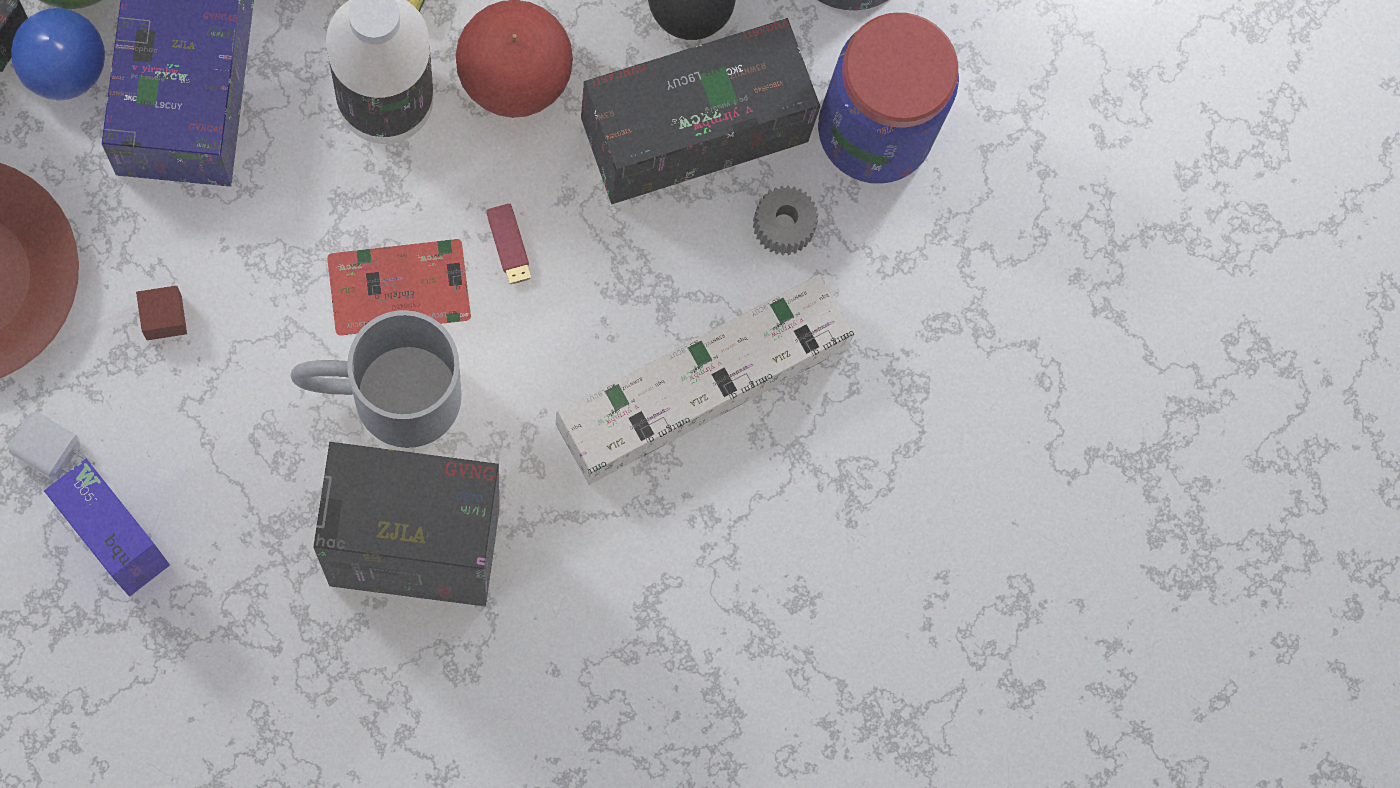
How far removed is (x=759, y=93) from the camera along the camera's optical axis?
179.5 centimetres

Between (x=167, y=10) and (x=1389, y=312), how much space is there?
31.64 inches

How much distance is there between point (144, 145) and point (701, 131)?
342mm

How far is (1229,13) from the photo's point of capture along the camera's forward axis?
190.8 centimetres

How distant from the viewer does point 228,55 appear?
178.5 centimetres

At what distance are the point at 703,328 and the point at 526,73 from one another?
0.646 ft

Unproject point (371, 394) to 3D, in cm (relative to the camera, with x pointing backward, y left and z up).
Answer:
(-181.2, 20.6, 0.0)

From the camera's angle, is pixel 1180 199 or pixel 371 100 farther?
pixel 1180 199

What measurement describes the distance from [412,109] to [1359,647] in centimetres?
68.6

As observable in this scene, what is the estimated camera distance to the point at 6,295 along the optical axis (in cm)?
181.1

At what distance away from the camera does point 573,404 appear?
70.19 inches

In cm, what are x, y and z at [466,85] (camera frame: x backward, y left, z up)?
(-182.0, 14.7, 19.5)

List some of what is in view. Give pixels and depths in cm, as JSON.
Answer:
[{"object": "box", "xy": [704, 379], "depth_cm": 179.2}, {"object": "gear", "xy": [789, 207], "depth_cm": 184.2}]

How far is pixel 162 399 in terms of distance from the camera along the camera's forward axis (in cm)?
180.7

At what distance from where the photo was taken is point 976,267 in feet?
6.10

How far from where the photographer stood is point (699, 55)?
70.76 inches
